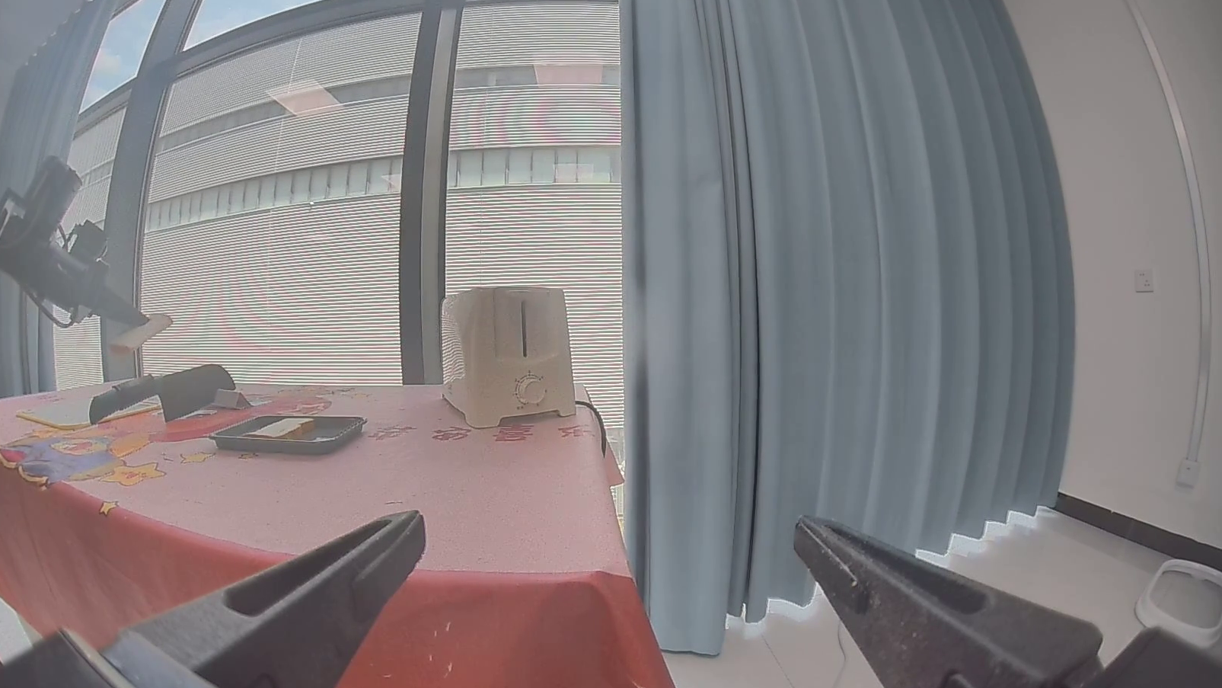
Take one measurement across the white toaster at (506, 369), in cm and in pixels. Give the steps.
Actual size ≈ 15.1 cm
Edge pixels: (499, 287), (510, 416)
Size in pixels = √((510 − 499)² + (416 − 287)²) = 129 px
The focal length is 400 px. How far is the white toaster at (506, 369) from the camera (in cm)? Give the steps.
Distance = focal length × actual size / size in pixels = 400 × 15.1 / 129 = 46.8 cm
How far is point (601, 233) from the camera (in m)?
1.079
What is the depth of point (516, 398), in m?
0.453
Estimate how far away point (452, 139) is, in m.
1.049
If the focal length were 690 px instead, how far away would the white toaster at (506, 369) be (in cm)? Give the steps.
Distance = focal length × actual size / size in pixels = 690 × 15.1 / 129 = 80.8 cm
